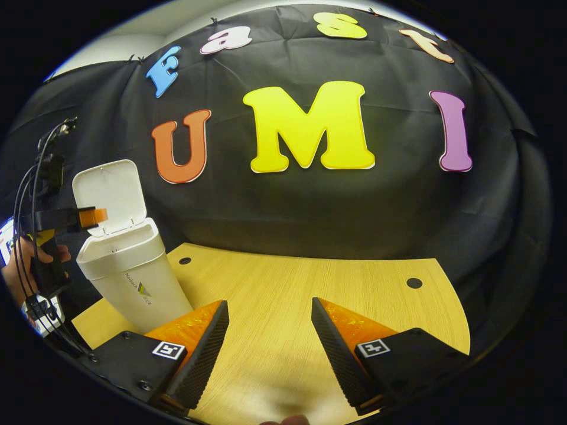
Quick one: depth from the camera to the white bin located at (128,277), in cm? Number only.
24.8
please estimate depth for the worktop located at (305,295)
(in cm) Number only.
48.5
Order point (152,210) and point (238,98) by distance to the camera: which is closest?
point (238,98)
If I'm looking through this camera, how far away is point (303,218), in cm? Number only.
58.5
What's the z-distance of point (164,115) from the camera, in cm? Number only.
55.9
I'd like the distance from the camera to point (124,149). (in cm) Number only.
62.7
